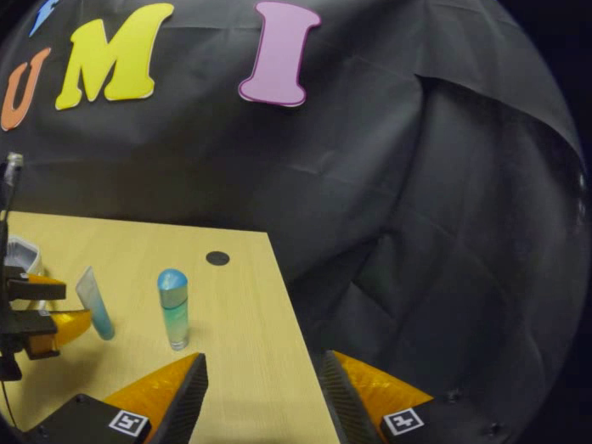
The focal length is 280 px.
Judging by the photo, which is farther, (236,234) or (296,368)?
(236,234)

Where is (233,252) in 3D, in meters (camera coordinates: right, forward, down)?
(-0.147, 0.650, 0.081)

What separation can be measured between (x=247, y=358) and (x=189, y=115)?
60.5cm

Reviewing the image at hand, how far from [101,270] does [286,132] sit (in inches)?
22.19

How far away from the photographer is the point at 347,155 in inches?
29.35

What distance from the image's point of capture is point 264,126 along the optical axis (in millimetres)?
656

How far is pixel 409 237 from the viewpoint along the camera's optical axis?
0.773 metres

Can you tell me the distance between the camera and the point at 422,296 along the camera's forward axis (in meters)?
0.721

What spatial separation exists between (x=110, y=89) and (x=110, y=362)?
0.678 m

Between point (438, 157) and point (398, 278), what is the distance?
1.371ft

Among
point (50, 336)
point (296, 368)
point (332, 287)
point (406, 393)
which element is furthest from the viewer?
point (332, 287)

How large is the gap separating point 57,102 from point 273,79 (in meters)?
0.579

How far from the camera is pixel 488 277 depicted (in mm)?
563

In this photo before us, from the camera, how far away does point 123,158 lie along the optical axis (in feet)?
1.964

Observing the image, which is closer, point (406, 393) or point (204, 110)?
point (406, 393)

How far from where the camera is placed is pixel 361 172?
778 mm

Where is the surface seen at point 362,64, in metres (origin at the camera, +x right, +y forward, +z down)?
(0.191, 0.632, -0.491)

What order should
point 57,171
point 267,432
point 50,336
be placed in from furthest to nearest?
1. point 57,171
2. point 267,432
3. point 50,336

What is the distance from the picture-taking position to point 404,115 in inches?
28.60

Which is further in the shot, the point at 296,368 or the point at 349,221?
the point at 349,221

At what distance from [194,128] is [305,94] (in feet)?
0.939

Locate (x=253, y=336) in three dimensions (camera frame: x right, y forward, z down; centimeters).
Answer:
(-6.7, 42.0, 21.3)

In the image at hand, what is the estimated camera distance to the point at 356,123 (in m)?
0.707
